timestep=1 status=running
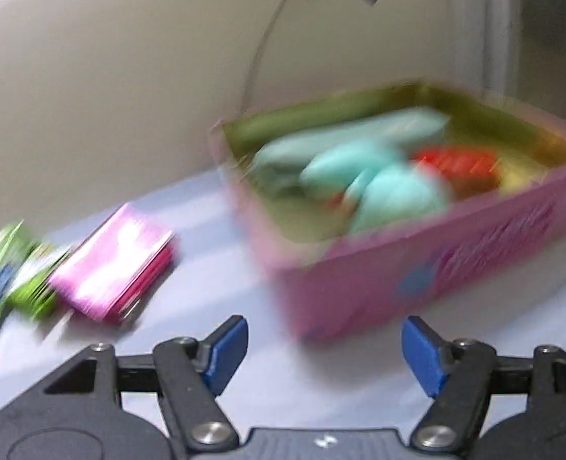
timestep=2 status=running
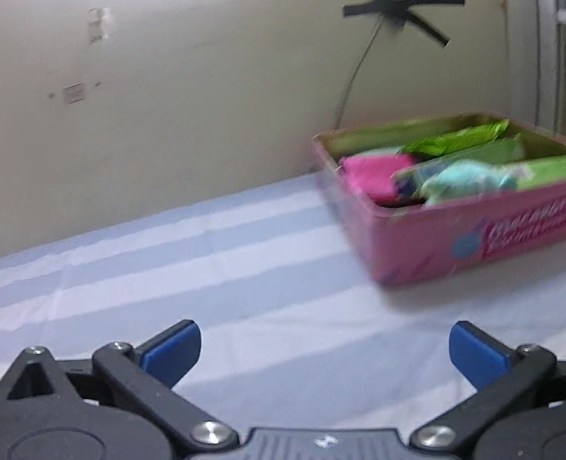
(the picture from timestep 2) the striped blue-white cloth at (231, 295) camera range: 13.5 in
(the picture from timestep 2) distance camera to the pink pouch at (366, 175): 16.4 in
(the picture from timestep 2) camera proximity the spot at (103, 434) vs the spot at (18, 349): the spot at (103, 434)
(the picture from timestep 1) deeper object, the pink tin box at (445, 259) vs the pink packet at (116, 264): the pink packet
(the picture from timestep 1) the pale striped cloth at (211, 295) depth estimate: 11.3 in
